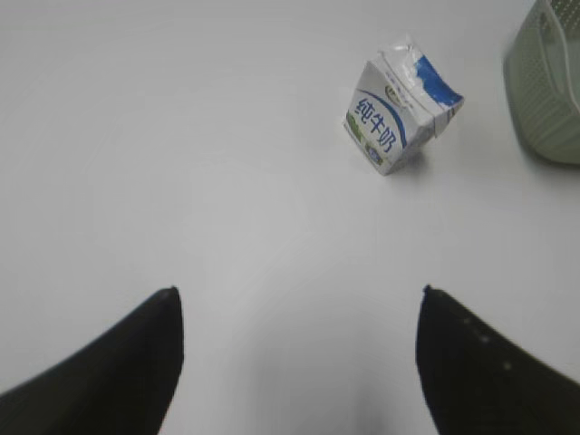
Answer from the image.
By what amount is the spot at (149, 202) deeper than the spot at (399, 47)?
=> ~8.0 centimeters
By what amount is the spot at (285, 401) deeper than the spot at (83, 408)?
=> ~27.5 centimeters
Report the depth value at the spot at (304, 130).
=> ~41.1 centimeters
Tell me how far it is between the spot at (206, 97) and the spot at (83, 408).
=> ~37.9 centimeters
